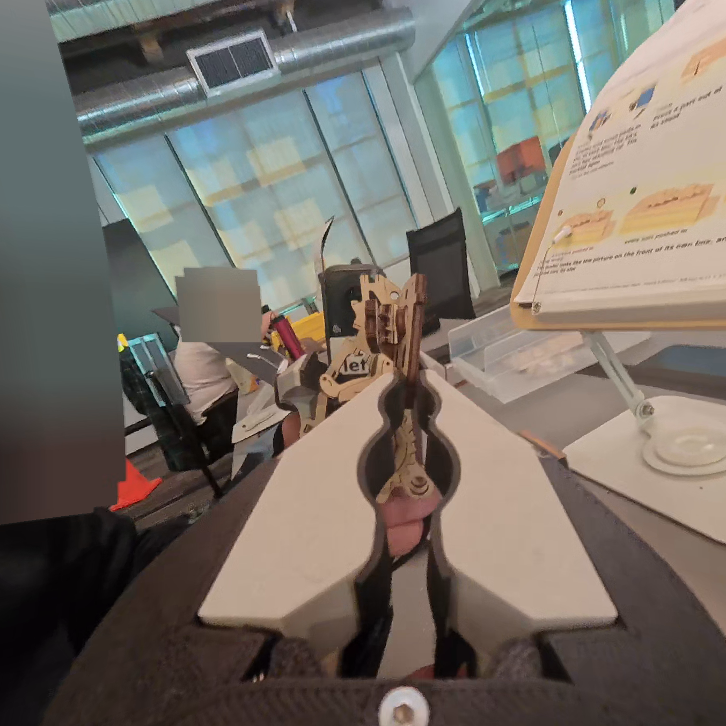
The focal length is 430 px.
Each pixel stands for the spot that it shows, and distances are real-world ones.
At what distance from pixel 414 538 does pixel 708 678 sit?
0.20 meters

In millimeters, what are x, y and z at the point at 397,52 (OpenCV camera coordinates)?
(429, -3149, 4971)

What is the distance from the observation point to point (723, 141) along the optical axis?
12.38 inches

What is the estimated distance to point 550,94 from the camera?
5160 millimetres

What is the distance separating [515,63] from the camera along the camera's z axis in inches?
205.63

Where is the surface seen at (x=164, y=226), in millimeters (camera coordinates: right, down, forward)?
(-2009, -1334, 5012)

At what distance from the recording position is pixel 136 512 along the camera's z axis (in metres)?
3.22

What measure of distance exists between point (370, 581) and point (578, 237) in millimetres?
442

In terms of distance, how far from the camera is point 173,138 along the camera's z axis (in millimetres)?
4957

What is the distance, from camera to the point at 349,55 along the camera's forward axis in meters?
4.60

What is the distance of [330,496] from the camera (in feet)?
0.27

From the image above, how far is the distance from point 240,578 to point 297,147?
5.71 m

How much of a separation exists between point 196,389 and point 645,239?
7.399 ft

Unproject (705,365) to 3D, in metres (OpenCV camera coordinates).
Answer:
(0.442, 0.007, 0.512)

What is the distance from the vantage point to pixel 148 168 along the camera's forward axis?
4.93 meters

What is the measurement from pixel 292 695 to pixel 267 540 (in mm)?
29

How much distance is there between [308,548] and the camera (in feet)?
0.23
